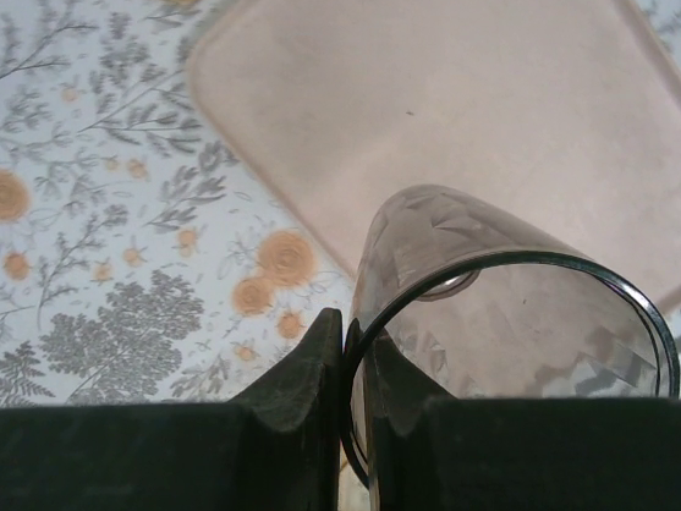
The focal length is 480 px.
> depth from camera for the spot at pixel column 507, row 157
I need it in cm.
35.0
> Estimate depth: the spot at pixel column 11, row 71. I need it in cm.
34.1
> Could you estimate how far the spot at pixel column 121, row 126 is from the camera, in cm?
35.0
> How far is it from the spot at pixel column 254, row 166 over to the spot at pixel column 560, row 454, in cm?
34.1
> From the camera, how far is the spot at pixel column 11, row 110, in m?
0.348
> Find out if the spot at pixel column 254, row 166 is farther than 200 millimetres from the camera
yes
